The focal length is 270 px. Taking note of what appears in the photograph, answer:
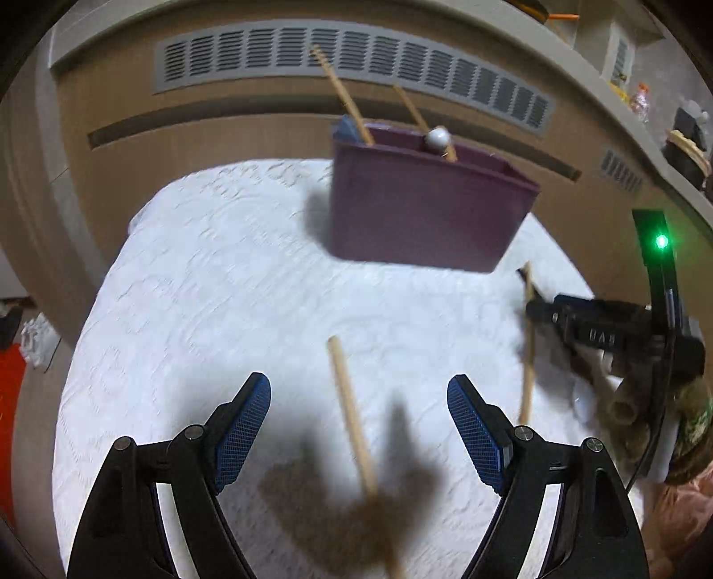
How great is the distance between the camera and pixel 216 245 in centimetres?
22.3

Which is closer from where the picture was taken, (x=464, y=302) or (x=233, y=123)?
(x=464, y=302)

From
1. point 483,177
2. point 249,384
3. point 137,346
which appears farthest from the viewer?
point 483,177

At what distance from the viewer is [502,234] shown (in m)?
0.219

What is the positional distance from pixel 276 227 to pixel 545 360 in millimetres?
278

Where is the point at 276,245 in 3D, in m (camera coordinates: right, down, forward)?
(-0.071, -0.049, 0.233)

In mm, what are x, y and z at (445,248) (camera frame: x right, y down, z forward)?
(77, -46, 227)

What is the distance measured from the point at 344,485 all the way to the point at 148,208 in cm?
35.3

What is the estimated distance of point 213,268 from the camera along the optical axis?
204mm

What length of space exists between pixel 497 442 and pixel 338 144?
0.183 meters

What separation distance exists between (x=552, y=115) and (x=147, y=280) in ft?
1.907

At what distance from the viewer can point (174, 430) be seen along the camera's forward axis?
0.120 metres

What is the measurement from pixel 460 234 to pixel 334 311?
125 mm

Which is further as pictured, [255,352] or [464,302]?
[464,302]

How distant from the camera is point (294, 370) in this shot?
0.162m

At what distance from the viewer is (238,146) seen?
0.959 ft

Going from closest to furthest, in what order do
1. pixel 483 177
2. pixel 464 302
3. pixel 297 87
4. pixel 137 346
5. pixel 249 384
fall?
pixel 249 384 → pixel 137 346 → pixel 483 177 → pixel 464 302 → pixel 297 87

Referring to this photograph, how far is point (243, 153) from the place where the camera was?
0.990 ft

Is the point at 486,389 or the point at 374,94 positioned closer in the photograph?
the point at 486,389

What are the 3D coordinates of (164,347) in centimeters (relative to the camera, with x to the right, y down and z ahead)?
(-13.2, 3.2, 15.2)

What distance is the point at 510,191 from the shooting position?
18.5cm

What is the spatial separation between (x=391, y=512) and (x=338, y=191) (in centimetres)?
20.9

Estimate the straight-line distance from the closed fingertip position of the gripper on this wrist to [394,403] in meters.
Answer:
0.046

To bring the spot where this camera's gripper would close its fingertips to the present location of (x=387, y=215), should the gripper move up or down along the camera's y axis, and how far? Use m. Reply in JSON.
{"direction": "up", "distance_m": 0.100}

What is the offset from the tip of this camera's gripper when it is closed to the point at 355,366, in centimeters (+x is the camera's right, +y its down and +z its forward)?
(-0.1, 0.7, 4.0)

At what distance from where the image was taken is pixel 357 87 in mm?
258

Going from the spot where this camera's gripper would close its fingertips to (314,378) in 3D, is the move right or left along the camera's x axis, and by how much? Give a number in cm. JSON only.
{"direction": "left", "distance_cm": 2.5}
